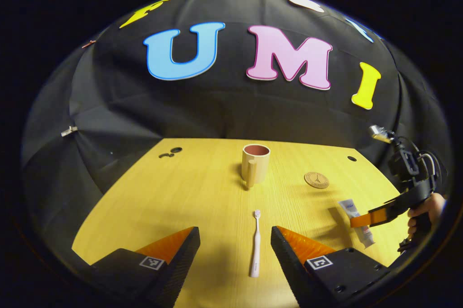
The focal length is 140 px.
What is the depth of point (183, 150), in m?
0.596
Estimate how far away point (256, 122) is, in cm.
59.2
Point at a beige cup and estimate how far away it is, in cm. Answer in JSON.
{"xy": [254, 151], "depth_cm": 43.8}
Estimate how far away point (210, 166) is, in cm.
48.7
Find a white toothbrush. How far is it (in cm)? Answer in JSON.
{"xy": [254, 273], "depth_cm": 17.9}
